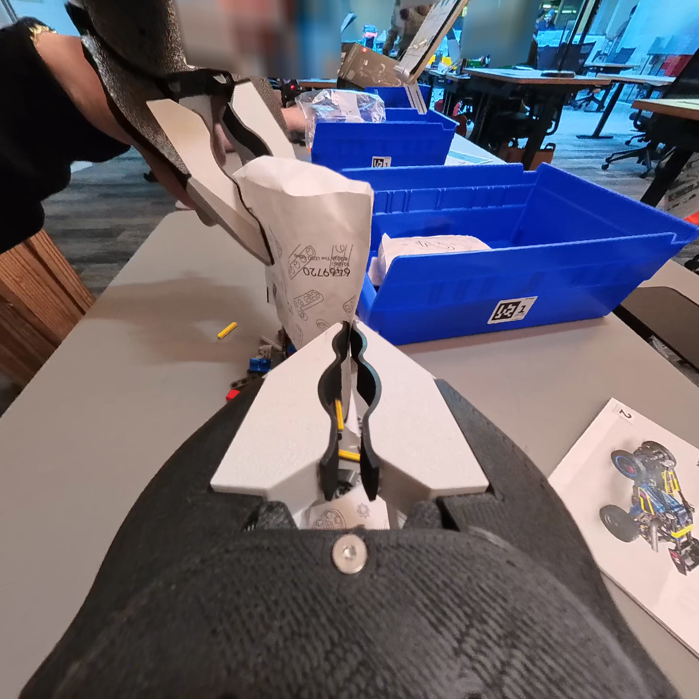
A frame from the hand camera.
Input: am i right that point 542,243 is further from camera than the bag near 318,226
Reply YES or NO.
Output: YES
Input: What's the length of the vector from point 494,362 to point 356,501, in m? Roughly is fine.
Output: 0.19 meters
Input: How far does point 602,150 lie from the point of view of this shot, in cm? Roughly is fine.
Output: 401 centimeters
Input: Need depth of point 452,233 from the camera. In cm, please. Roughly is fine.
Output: 42 centimeters
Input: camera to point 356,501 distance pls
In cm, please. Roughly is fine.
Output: 17 centimeters
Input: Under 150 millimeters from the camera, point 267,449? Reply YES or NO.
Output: YES
